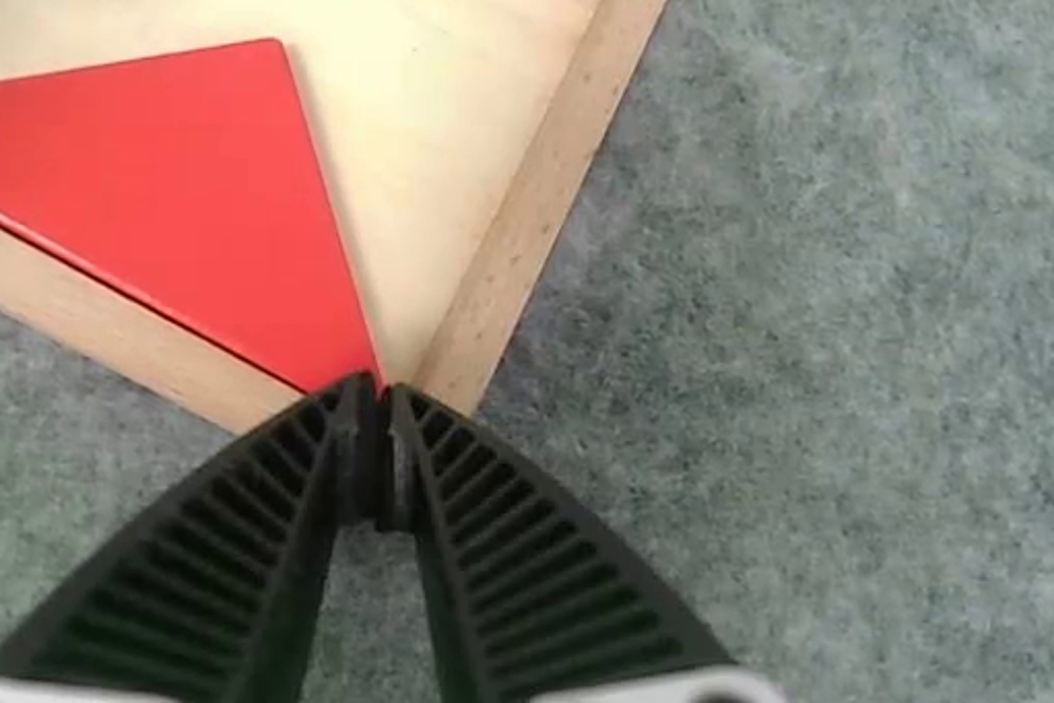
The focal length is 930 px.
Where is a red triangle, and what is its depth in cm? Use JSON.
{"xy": [163, 174], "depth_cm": 14.3}
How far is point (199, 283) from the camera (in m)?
0.145
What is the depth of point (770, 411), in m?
0.183
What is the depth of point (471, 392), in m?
0.158
